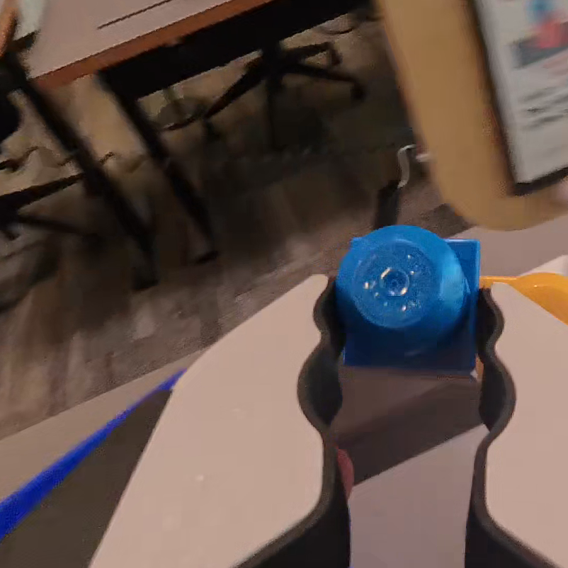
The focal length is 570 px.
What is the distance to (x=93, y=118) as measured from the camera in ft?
10.179

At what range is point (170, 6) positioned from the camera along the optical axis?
1496mm

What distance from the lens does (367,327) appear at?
0.375 feet

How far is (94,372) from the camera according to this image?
1.746 meters

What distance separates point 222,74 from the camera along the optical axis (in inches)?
116.14

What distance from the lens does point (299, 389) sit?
3.68 inches

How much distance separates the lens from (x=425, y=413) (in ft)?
1.345
